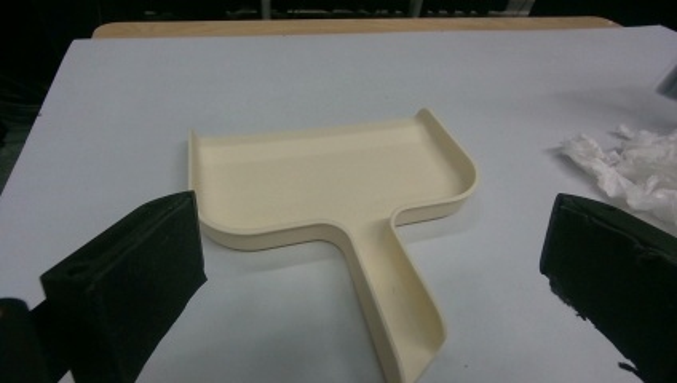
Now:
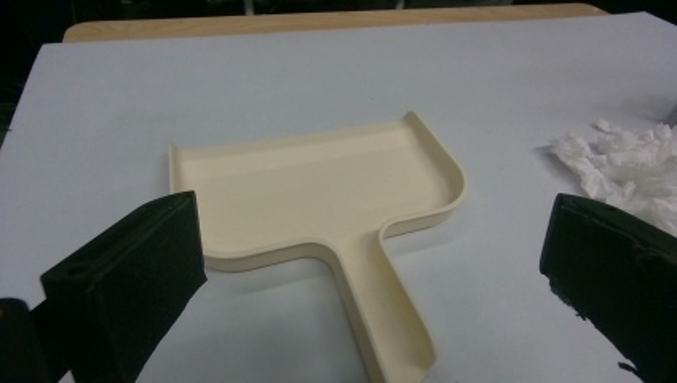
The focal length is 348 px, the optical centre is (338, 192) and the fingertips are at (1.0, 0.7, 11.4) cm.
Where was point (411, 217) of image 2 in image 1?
[423, 205]
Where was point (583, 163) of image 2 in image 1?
[597, 163]
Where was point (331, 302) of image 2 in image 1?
[342, 284]
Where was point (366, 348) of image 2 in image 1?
[376, 328]
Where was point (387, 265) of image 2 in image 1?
[399, 250]
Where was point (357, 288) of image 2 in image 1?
[369, 270]
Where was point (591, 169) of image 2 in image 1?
[606, 169]
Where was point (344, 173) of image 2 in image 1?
[357, 162]
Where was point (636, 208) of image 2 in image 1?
[655, 202]
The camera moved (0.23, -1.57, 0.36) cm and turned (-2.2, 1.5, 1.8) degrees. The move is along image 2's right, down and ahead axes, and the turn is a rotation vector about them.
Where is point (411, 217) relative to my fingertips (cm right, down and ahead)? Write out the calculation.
Same point in image 1: (423, 205)
Lens distortion: small
With the camera's turn undone = (423, 205) rotated by (2.2, -1.5, -1.8) degrees = (414, 189)
Disparity in y = 189 - 217 = -28 px
Pixels from centre = 189 - 192 = -3 px
Depth = (focal length × move down - pixels from centre × move ahead) / disparity = (348 × (-1.57) - (-3) × 0.36) / (-28) = (-546.36 - (-1.08)) / (-28) = -545.28 / (-28) = 19.5 cm
Right of the camera = (x - centre x) × depth / focal length = (411 - 338) × 19.5 / 348 = 4.1 cm
Down from the camera = (y - centre y) × depth / focal length = (217 - 192) × 19.5 / 348 = 1.4 cm
Offset = (right, down, depth) - fingertips = (4.1, 1.4, 19.5) - (1.0, 0.7, 11.4) = (3.1, 0.7, 8.1) cm
Between the fingers? no
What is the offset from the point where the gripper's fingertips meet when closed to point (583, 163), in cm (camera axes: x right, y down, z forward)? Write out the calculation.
Same point in image 1: (597, 163)
Lens distortion: small
With the camera's turn undone = (597, 163) rotated by (2.2, -1.5, -1.8) degrees = (583, 142)
Disparity in y = 142 - 163 = -21 px
Pixels from centre = 142 - 192 = -50 px
Depth = (focal length × move down - pixels from centre × move ahead) / disparity = (348 × (-1.57) - (-50) × 0.36) / (-21) = (-546.36 - (-18)) / (-21) = -528.36 / (-21) = 25.2 cm
Right of the camera ≈ 18.0 cm
Down from the camera ≈ -2.1 cm
Offset = (right, down, depth) - fingertips = (18.0, -2.1, 25.2) - (1.0, 0.7, 11.4) = (17.0, -2.8, 13.8) cm
Between the fingers? no
